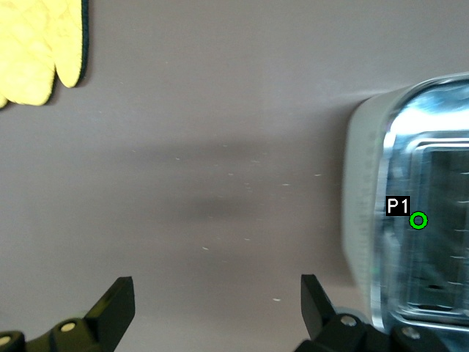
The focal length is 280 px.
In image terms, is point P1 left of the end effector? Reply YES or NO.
NO
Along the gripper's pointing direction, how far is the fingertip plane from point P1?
about 6.8 centimetres
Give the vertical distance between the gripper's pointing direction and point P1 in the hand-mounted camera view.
1.6 centimetres up
